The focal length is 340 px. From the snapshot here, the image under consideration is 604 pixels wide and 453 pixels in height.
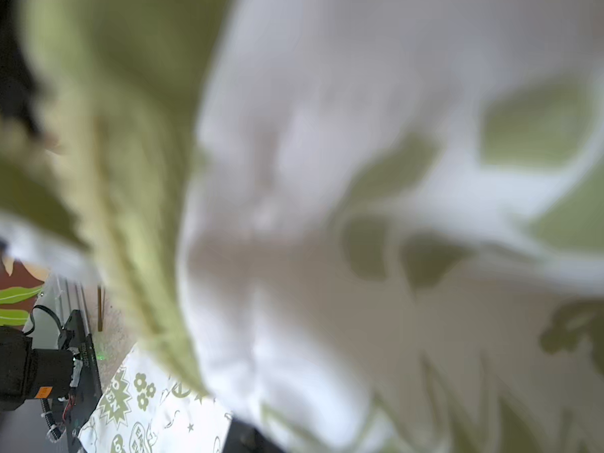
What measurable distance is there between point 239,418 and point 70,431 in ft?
1.706

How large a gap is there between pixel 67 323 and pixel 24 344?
0.110 metres

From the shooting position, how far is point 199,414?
0.300m

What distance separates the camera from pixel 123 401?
363 millimetres

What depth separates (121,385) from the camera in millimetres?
370

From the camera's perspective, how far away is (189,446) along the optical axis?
29.8cm

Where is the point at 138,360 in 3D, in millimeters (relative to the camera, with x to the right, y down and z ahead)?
(-188, 143, 364)

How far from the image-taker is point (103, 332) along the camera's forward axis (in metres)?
0.461

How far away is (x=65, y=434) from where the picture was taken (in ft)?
1.454

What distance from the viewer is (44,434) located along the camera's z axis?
48.4 cm

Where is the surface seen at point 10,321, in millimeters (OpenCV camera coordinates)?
(-641, 195, 657)

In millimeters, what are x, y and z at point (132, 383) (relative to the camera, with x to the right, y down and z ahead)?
(-195, 167, 362)

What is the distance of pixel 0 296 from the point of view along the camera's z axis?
621mm

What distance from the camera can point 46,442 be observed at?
475 millimetres
